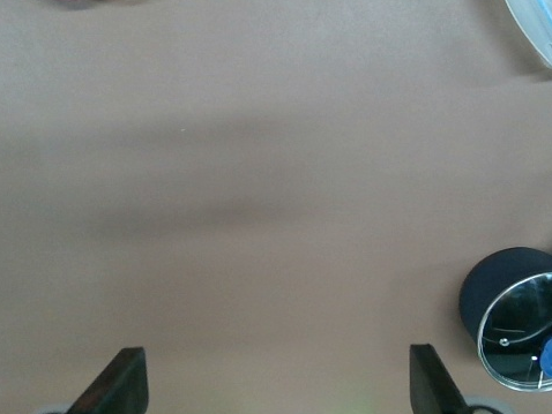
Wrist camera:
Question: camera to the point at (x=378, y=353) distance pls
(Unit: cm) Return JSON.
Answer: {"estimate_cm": 64.6}

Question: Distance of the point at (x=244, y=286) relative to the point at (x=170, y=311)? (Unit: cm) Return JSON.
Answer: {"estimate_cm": 11.1}

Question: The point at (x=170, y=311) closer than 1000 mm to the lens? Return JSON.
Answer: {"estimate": true}

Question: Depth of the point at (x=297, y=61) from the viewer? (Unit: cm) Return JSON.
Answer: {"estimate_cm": 52.3}

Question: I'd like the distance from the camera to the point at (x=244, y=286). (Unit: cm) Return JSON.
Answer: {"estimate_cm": 62.1}

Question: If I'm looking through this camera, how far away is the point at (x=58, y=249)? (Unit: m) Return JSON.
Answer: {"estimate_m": 0.616}

